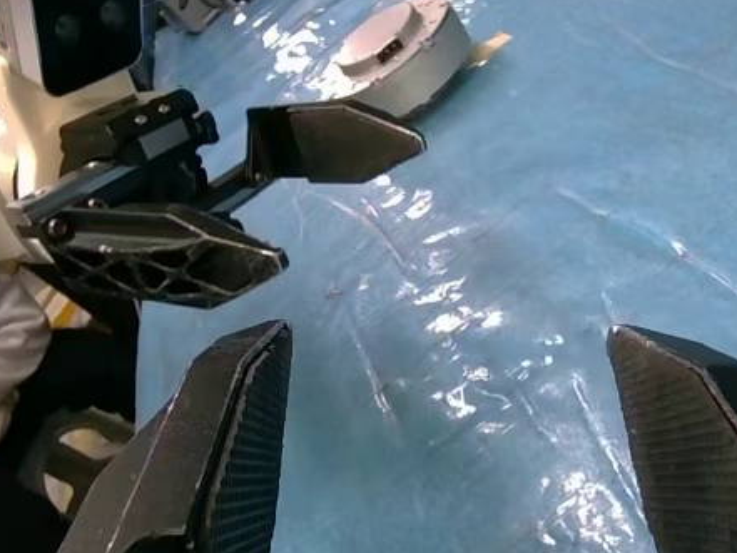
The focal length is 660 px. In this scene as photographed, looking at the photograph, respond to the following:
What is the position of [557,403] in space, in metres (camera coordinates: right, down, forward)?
(0.060, 0.040, 0.208)

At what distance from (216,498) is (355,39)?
380 mm

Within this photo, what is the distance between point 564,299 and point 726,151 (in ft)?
0.263

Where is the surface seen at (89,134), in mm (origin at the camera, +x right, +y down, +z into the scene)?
(-90, -46, 213)

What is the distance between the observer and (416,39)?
0.373 metres

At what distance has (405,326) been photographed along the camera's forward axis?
274 mm

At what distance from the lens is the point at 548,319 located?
23.3cm

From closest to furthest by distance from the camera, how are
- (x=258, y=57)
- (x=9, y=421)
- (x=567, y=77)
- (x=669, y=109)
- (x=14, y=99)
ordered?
(x=14, y=99) → (x=669, y=109) → (x=567, y=77) → (x=258, y=57) → (x=9, y=421)

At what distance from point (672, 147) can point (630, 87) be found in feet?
0.174

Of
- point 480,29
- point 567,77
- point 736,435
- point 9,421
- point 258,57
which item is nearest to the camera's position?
point 736,435

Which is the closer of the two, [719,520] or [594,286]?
[719,520]

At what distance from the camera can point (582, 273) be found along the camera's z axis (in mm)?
238

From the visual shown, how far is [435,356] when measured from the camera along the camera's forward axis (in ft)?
0.829

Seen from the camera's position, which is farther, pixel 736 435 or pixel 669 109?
pixel 669 109

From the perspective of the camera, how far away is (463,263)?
0.280 metres

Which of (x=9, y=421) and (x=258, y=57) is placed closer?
(x=258, y=57)

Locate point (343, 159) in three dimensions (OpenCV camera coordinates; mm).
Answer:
(-8, -39, 221)

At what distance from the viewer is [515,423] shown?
0.696ft

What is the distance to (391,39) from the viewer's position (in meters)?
0.372

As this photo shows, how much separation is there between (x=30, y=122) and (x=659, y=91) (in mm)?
246

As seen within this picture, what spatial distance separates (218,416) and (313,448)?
7.57 inches

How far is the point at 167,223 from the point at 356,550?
0.122 m

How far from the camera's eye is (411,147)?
0.205m
